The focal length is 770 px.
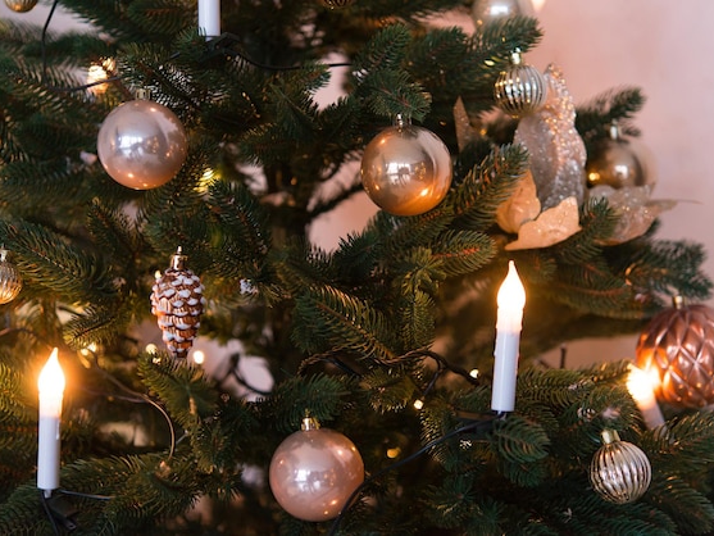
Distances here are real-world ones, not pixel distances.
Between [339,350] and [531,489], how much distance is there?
0.19 metres

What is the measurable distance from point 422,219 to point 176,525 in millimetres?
347

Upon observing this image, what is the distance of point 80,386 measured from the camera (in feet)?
2.12

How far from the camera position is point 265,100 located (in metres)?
0.63

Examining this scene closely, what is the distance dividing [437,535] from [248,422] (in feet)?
0.72

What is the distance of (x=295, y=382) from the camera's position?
1.88 feet

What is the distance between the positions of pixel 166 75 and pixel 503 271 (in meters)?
0.35

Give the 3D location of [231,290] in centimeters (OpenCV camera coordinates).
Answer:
(-11, 2, 67)

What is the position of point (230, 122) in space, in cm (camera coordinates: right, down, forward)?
(-11, -12, 65)

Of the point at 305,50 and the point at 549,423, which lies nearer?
the point at 549,423

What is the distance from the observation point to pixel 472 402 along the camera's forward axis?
56cm

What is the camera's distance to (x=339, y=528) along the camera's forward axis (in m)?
0.58

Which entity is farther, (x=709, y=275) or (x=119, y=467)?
(x=709, y=275)

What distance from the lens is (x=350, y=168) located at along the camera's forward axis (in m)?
1.13

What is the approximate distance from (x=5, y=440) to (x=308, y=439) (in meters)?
0.25

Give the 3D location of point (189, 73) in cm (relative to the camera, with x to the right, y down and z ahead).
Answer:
(-13, -15, 60)

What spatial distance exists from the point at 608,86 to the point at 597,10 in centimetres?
11

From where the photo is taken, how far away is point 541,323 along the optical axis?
856mm

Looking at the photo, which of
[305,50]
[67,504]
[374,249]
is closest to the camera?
[67,504]

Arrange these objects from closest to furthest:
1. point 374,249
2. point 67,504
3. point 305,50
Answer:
point 67,504, point 374,249, point 305,50

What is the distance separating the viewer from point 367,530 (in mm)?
583

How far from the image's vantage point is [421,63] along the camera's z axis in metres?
0.67

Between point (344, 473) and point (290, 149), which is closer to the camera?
point (344, 473)
